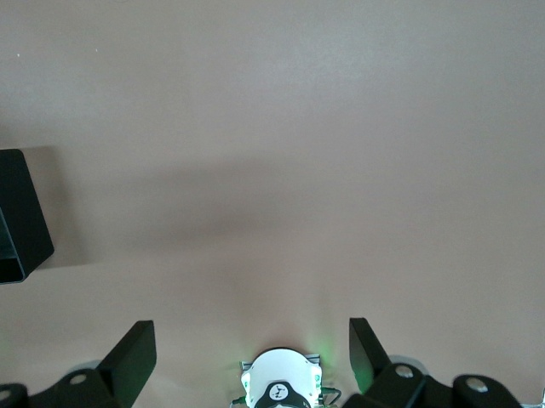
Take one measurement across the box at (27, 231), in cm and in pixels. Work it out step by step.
Actual span ≈ 21.1 cm
Edge pixels: (27, 166), (27, 277)
Span in the image = 277 − 166 = 111 px
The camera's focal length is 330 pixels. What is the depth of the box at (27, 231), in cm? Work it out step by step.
Distance = focal length × actual span / span in the image = 330 × 21.1 / 111 = 62.7 cm
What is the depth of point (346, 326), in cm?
73.3
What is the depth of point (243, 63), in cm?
57.6
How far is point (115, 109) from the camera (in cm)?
59.9
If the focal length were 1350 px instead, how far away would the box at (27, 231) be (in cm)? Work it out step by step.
Distance = focal length × actual span / span in the image = 1350 × 21.1 / 111 = 256.6 cm
